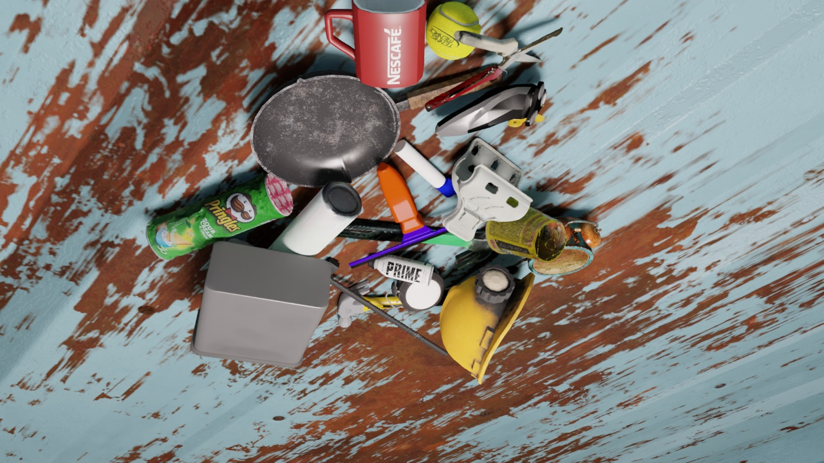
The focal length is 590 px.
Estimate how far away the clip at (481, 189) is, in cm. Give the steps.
Edge pixels: (510, 160), (454, 235)
Physical size across the view ≈ 14.2 cm
Size in pixels = √((510 − 454)² + (235 − 160)²) = 94 px
Depth = focal length × physical size / size in pixels = 590 × 14.2 / 94 = 89.1 cm
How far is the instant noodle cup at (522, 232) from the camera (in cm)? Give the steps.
Edge pixels: (486, 225), (567, 239)
Physical size across the view ≈ 13.4 cm
Size in pixels = √((567 − 486)² + (239 − 225)²) = 82 px
Depth = focal length × physical size / size in pixels = 590 × 13.4 / 82 = 96.4 cm
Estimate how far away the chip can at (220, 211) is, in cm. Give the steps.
Edge pixels: (149, 242), (289, 189)
Physical size across the view ≈ 23.0 cm
Size in pixels = √((289 − 149)² + (242 − 189)²) = 150 px
Depth = focal length × physical size / size in pixels = 590 × 23.0 / 150 = 90.5 cm
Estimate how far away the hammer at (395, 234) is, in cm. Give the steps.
Edge pixels: (339, 235), (490, 248)
Physical size across the view ≈ 26.2 cm
Size in pixels = √((490 − 339)² + (248 − 235)²) = 152 px
Depth = focal length × physical size / size in pixels = 590 × 26.2 / 152 = 101.7 cm
